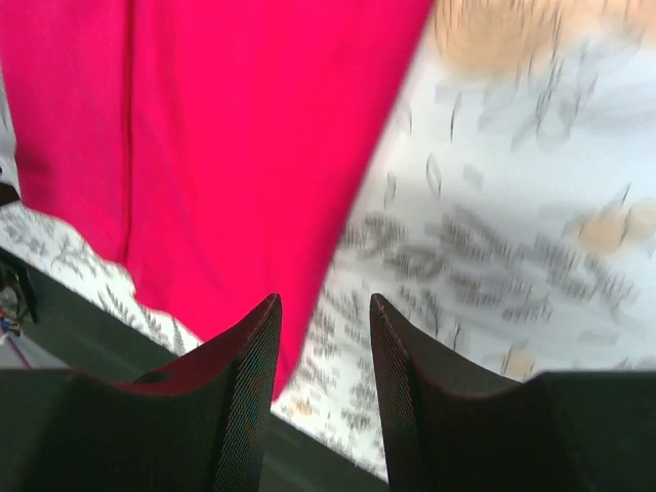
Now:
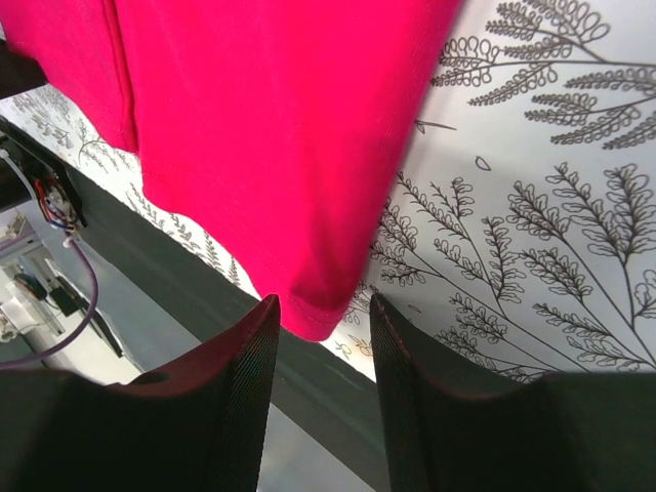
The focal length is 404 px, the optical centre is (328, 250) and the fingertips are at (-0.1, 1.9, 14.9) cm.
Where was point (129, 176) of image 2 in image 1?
[107, 282]
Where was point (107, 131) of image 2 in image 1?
[102, 252]
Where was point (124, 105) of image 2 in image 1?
[123, 234]
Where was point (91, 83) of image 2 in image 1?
[96, 218]
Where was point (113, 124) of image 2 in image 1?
[110, 248]
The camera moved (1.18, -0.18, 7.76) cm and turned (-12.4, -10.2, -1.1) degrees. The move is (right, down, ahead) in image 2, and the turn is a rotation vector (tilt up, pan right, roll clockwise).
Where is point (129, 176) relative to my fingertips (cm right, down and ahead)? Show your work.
Match in image 1: (107, 282)
Lens distortion: small
Without the rotation = (107, 282) rotated by (12.4, 10.2, 1.1) degrees = (192, 192)
Shift in x = 192 - 129 = 63 px
Pixels from centre = 192 - 328 = -136 px
Depth = (focal length · move right - pixels from centre · move ahead) / shift = (404 · 1.18 - (-136) · 7.76) / 63 = (476.72 - (-1055.36)) / 63 = 1532.08 / 63 = 24.3 cm
Right of the camera = (x - centre x) · depth / focal length = (129 - 328) · 24.3 / 404 = -12.0 cm
Down from the camera = (y - centre y) · depth / focal length = (176 - 250) · 24.3 / 404 = -4.5 cm
Offset = (right, down, depth) - fingertips = (-12.0, -4.5, 24.3) - (-0.1, 1.9, 14.9) = (-11.9, -6.4, 9.4) cm
Between the fingers? no
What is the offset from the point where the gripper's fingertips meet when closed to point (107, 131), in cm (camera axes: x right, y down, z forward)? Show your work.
Match in image 1: (102, 252)
Lens distortion: small
Without the rotation = (102, 252) rotated by (12.4, 10.2, 1.1) degrees = (186, 163)
Shift in x = 186 - 107 = 79 px
Pixels from centre = 186 - 328 = -142 px
Depth = (focal length · move right - pixels from centre · move ahead) / shift = (404 · 1.18 - (-142) · 7.76) / 79 = (476.72 - (-1101.92)) / 79 = 1578.64 / 79 = 20.0 cm
Right of the camera ≈ -11.1 cm
Down from the camera ≈ -6.0 cm
Offset = (right, down, depth) - fingertips = (-11.1, -6.0, 20.0) - (-0.1, 1.9, 14.9) = (-11.0, -7.9, 5.1) cm
Between the fingers? no
